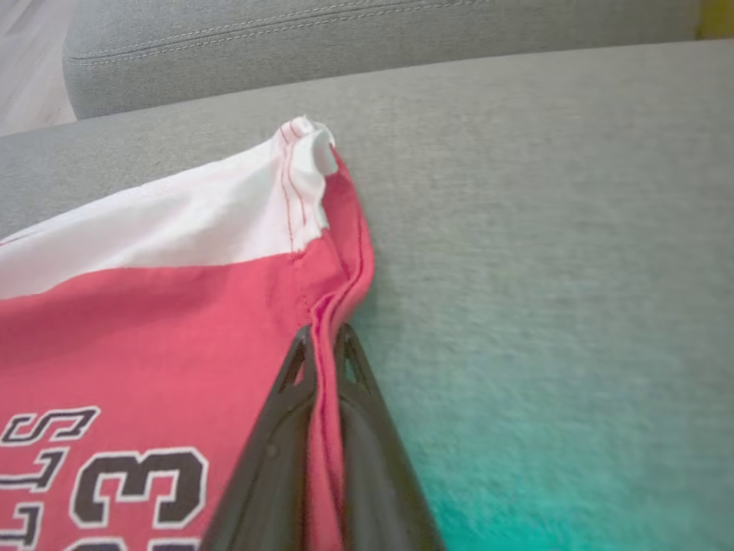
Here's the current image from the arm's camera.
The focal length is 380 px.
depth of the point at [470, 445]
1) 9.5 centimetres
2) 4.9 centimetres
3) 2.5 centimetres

1

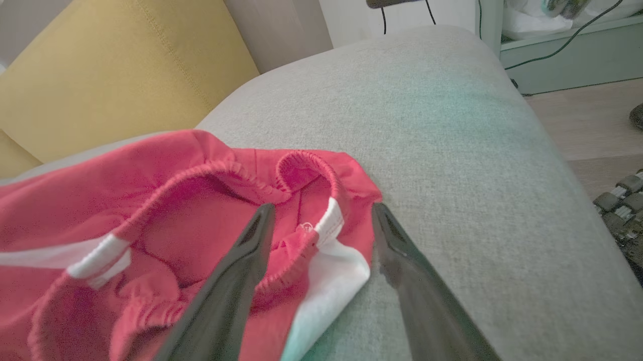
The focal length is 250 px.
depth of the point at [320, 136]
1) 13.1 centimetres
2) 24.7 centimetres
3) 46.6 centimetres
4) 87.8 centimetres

2

